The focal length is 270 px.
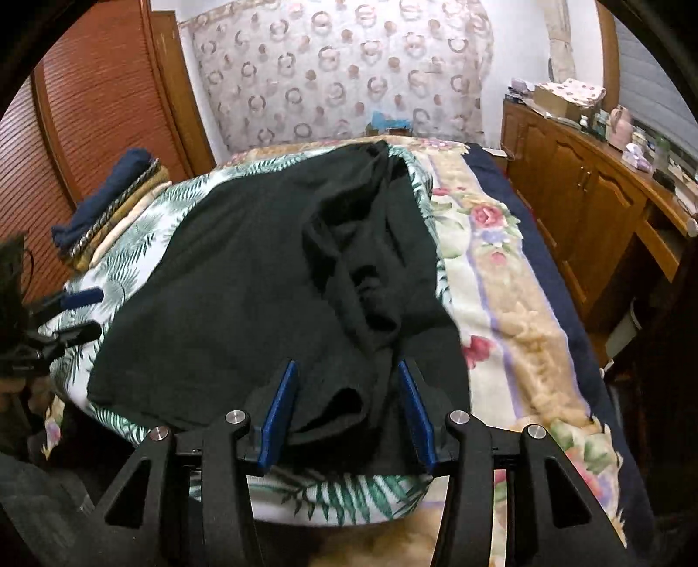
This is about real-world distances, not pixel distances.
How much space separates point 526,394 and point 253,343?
442 mm

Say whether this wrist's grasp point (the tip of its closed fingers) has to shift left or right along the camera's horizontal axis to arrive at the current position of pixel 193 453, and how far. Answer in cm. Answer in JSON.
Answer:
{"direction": "left", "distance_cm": 4.4}

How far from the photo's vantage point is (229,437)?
0.07 m

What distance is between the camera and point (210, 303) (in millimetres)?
182

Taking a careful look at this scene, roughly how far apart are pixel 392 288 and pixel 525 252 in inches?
25.68

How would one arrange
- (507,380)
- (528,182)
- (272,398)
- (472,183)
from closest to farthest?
(272,398) → (507,380) → (472,183) → (528,182)

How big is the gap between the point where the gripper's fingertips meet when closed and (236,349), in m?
0.08

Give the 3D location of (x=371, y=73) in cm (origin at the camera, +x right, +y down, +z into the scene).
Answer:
(18.8, -169.9, 151.2)

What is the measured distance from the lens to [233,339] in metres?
0.16

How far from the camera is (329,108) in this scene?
177.1cm

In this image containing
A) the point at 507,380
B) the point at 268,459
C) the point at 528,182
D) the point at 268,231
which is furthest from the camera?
the point at 528,182

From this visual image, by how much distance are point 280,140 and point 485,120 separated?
170.7cm

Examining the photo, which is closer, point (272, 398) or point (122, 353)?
point (272, 398)

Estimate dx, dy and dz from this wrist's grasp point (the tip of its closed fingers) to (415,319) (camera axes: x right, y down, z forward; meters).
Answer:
(0.037, -0.026, 0.021)

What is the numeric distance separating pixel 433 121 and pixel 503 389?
2055mm

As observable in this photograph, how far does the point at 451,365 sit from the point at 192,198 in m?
0.49

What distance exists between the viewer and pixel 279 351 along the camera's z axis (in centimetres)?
15.3

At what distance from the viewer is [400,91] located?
1.59 meters

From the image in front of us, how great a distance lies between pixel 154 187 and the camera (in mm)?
464

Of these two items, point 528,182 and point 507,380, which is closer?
point 507,380

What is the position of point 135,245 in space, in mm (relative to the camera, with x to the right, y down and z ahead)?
(-342, -90, 342)

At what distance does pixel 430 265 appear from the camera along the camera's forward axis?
178mm

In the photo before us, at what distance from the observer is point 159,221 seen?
0.38 m

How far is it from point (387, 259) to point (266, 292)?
85 millimetres

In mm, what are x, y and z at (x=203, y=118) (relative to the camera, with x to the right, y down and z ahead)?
(-1286, -1648, 1816)

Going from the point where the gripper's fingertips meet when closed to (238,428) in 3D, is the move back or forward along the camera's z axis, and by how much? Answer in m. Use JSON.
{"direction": "back", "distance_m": 0.061}
